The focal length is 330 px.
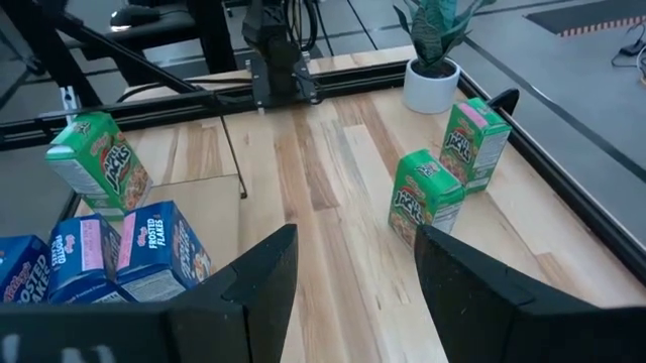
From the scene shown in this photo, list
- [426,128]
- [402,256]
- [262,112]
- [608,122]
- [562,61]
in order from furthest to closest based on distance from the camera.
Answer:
[562,61]
[608,122]
[262,112]
[426,128]
[402,256]

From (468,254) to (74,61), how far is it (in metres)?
0.717

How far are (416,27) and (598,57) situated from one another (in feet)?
9.888

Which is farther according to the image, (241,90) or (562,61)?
(562,61)

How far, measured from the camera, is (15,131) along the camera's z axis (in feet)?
2.155

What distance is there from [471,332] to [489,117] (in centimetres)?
41.0

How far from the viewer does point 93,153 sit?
0.387 metres

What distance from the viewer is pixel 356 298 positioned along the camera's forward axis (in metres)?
0.394

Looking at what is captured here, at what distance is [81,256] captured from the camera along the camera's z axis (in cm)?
24.9

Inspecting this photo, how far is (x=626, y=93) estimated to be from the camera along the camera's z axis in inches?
89.14

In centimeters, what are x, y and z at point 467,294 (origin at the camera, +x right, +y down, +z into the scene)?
(3.1, 2.5, 7.2)

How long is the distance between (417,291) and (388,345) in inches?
2.94

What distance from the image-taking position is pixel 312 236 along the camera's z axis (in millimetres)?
461

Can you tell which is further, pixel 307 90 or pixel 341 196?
pixel 307 90

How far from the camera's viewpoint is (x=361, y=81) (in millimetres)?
719

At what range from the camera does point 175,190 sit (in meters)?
0.476

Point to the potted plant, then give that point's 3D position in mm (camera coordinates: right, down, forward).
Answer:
(433, 54), at (191, -232, 586)

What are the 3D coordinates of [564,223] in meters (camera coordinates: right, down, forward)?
(0.330, 0.055, 0.451)
